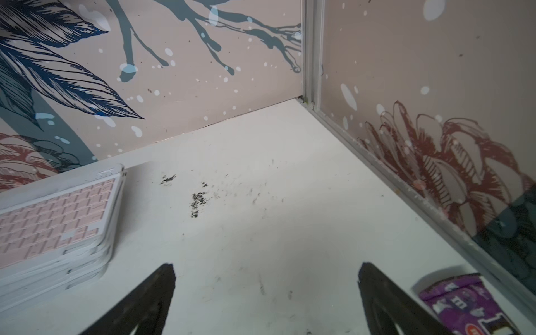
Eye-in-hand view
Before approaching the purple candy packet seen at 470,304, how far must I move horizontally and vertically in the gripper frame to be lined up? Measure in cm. 18.7 cm to the right / 9.7 cm down.
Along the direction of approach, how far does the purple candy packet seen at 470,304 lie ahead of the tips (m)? Roughly 0.041 m.
